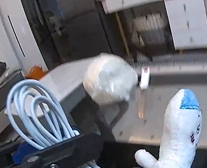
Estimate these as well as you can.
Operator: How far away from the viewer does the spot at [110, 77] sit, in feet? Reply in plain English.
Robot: Seen from the camera, the spot at [110, 77] lies at a depth of 1.5ft.
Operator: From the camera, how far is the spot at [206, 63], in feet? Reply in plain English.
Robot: From the lens, the spot at [206, 63] is about 4.6ft away.
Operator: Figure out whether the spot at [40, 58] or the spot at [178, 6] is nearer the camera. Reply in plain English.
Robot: Of the spot at [178, 6] and the spot at [40, 58], nearest the camera position is the spot at [178, 6].
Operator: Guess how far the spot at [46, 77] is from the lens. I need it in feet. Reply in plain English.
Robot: The spot at [46, 77] appears at a camera distance of 4.5ft.
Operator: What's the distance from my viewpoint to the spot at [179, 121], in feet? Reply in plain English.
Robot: The z-distance from the camera to the spot at [179, 121] is 0.3ft.
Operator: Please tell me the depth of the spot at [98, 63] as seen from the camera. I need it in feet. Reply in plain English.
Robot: From the lens, the spot at [98, 63] is about 1.5ft away.
